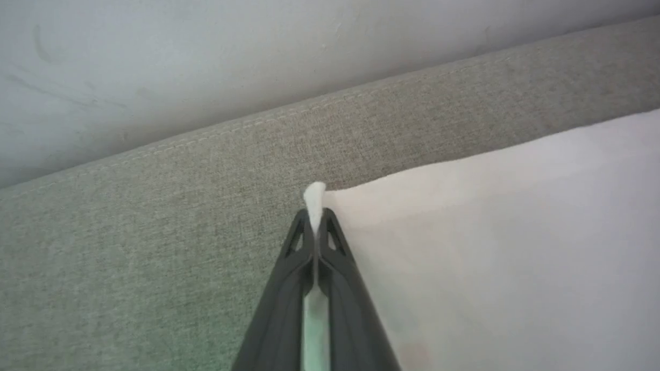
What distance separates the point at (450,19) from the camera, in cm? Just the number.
19.7
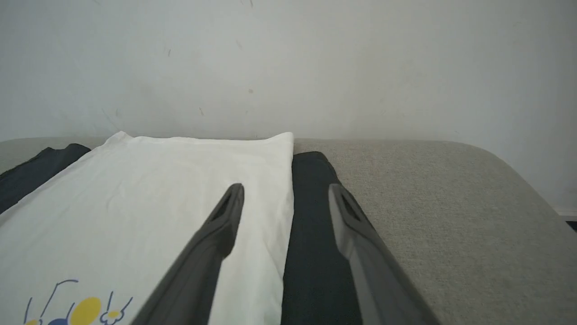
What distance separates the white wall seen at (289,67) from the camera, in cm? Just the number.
42.8
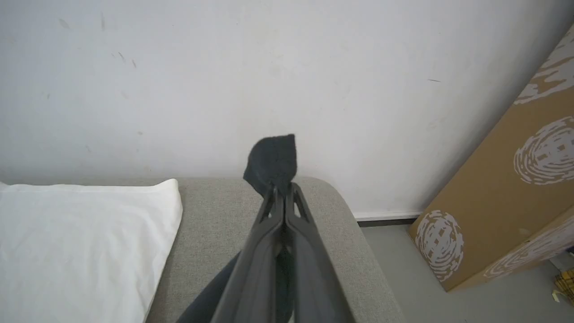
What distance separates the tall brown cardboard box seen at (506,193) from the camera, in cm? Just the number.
52.9
